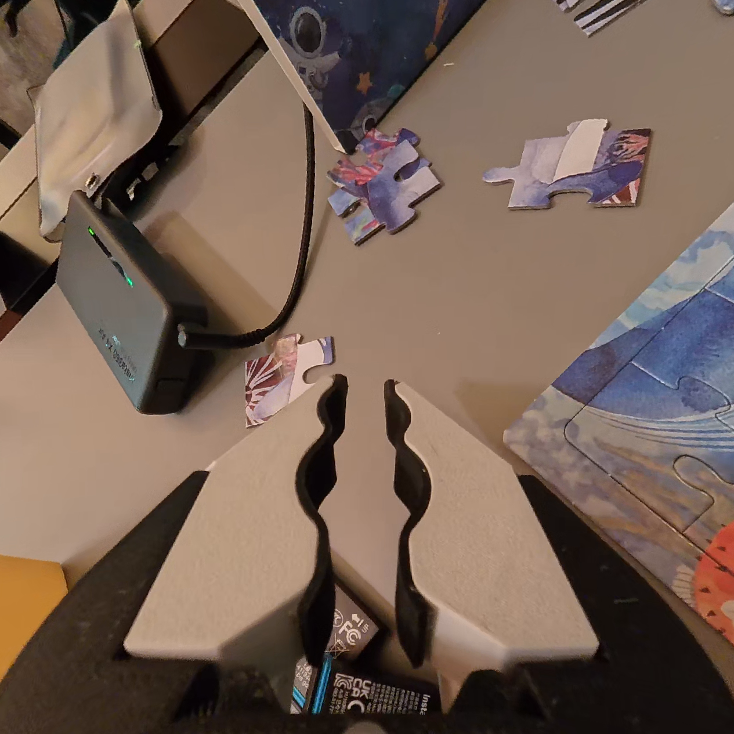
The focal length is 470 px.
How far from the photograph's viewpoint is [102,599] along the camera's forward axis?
66 millimetres

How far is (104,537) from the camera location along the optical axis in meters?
0.223

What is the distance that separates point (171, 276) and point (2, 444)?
0.549 feet

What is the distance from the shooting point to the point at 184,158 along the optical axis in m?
0.317

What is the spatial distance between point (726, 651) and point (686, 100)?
196mm

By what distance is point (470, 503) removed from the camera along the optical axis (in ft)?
0.281

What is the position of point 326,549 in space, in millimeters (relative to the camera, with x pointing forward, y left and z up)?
(76, 7, -32)

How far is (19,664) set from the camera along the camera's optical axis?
0.058 m

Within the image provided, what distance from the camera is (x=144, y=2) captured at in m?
0.416

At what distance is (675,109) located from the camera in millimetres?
196

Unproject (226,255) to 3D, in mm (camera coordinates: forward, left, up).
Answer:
(267, 77, 57)

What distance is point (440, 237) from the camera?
216 millimetres

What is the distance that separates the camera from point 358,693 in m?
0.133

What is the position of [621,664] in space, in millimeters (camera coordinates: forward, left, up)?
(57, -34, -40)
